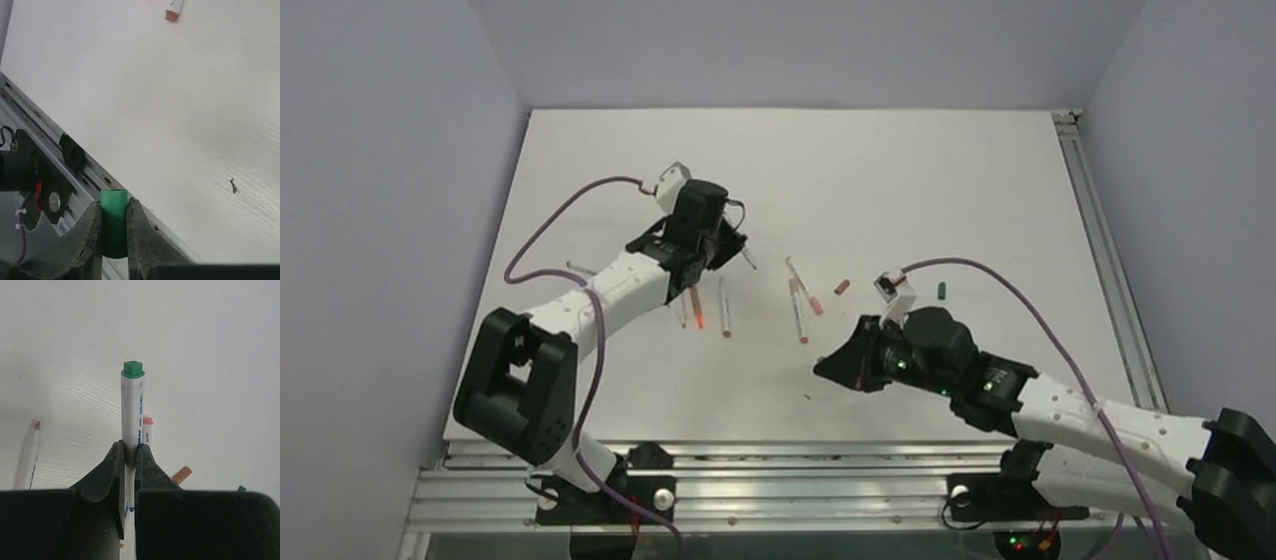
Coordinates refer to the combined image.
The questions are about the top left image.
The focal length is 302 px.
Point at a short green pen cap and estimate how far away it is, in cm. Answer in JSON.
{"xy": [113, 225], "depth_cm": 12.8}
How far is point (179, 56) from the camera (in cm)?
27.9
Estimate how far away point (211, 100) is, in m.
0.25
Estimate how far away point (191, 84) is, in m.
0.27
